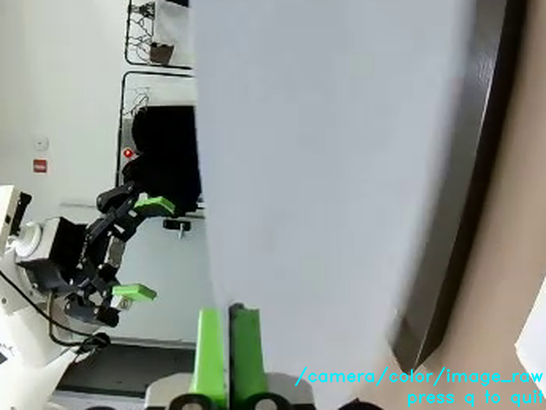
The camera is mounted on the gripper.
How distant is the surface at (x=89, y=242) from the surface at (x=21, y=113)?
409.6 centimeters.
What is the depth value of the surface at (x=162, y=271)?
484.0 centimeters.
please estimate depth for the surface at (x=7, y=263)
56.0 centimeters.
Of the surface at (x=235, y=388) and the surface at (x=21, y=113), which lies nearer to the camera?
The surface at (x=235, y=388).
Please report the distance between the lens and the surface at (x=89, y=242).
57.8 centimeters.
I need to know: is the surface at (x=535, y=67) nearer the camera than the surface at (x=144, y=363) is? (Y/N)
Y.
